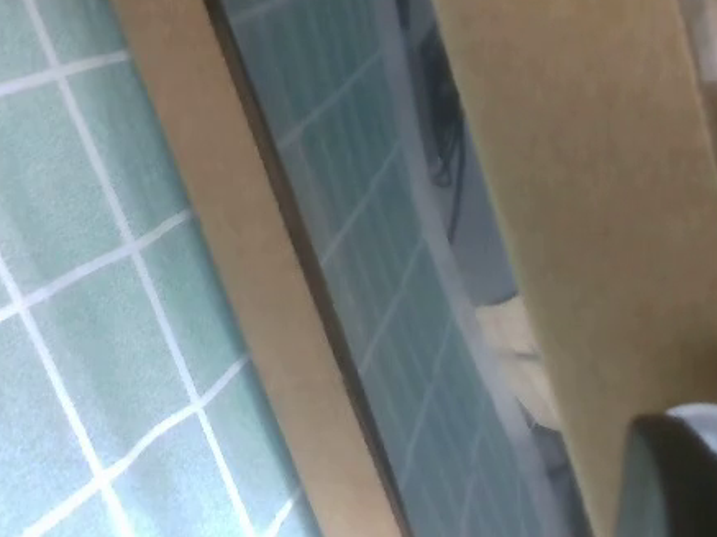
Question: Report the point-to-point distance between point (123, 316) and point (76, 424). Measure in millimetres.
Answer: roughly 35 millimetres

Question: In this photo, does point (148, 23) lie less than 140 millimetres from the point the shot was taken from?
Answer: no

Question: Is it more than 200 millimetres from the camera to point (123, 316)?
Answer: yes

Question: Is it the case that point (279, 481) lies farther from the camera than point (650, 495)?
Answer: yes

